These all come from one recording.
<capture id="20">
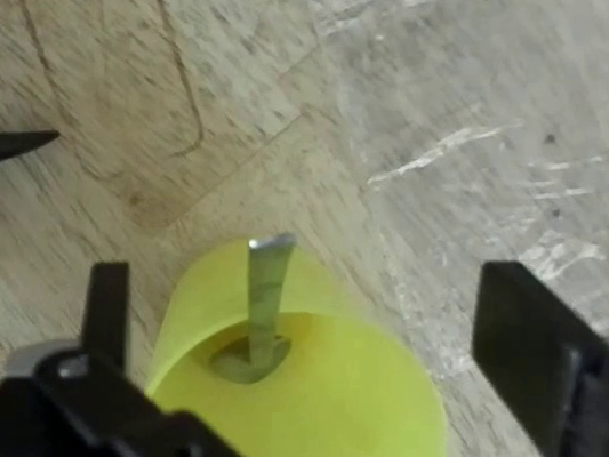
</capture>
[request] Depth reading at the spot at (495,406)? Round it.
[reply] 31 centimeters.
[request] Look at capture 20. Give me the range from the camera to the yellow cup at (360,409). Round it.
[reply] 24 centimeters.
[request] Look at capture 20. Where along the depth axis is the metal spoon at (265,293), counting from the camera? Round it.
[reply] 17 centimeters.
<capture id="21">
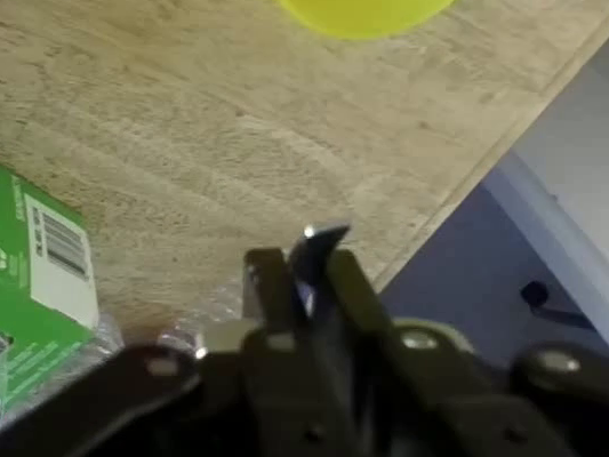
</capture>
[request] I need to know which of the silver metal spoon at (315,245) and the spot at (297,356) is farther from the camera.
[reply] The silver metal spoon at (315,245).
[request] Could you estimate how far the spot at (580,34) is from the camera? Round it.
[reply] 42 centimeters.
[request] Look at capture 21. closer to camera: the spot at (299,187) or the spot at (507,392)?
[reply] The spot at (507,392).
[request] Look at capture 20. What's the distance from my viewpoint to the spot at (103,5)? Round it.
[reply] 24 centimeters.
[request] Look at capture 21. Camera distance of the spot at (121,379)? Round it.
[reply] 11 centimeters.
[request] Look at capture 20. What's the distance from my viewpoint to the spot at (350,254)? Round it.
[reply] 28 centimeters.
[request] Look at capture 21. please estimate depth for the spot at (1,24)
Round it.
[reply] 32 centimeters.
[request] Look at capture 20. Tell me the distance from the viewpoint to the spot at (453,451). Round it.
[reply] 31 centimeters.
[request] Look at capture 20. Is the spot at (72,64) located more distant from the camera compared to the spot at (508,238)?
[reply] No.
